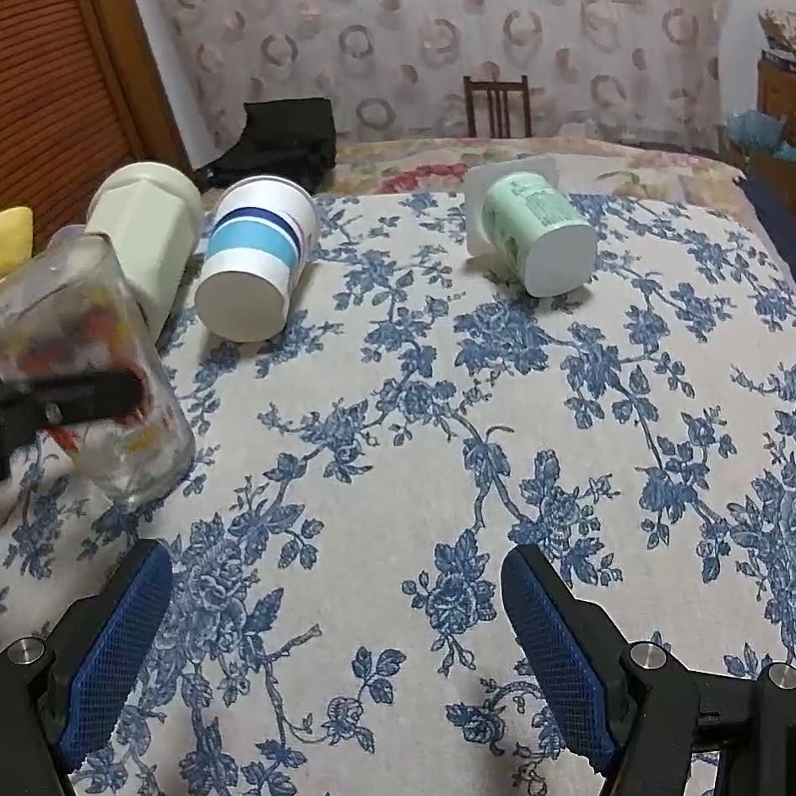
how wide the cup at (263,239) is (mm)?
I'd say 53 mm.
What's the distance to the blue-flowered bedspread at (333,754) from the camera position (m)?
Approximately 0.128 m.
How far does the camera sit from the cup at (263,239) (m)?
Somewhere near 0.259 m.
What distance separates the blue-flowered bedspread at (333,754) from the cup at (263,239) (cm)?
Somewhere around 23.3 cm.
